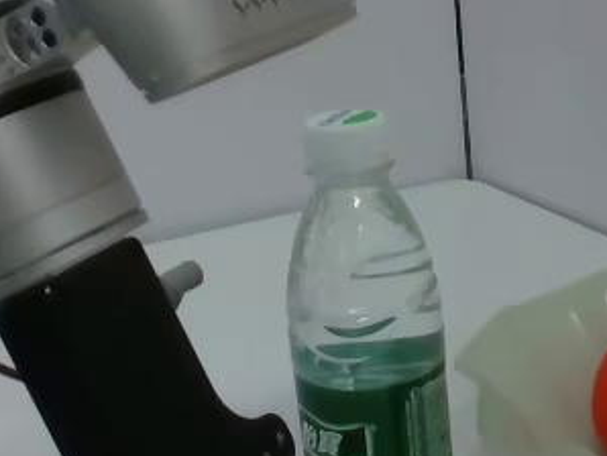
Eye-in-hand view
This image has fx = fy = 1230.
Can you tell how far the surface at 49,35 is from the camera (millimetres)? I'd say 328 millimetres.
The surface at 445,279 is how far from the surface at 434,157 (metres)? It comes to 0.227 metres.
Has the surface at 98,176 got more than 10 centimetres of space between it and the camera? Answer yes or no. yes
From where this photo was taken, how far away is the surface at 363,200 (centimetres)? 44.7 centimetres from the camera.
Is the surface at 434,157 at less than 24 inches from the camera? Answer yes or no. no
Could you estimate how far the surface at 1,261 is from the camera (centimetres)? Its depth is about 31.9 centimetres.
